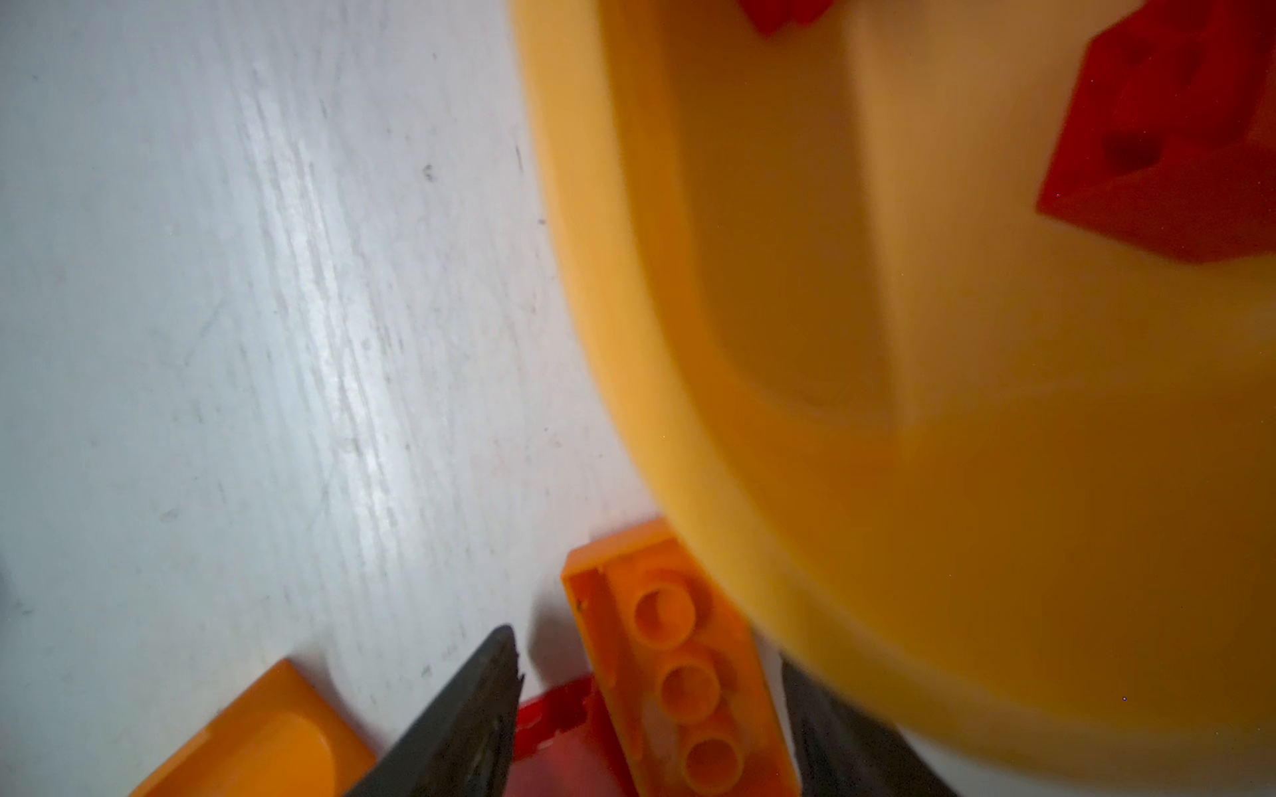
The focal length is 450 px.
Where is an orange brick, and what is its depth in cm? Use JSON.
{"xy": [666, 635], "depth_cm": 9.1}
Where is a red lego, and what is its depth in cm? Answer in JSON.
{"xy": [1163, 170], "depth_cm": 7.0}
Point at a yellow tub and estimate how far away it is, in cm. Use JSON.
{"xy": [946, 410], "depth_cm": 9.4}
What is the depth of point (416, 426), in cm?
9.7
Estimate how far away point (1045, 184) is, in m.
0.090
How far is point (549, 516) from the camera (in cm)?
9.9
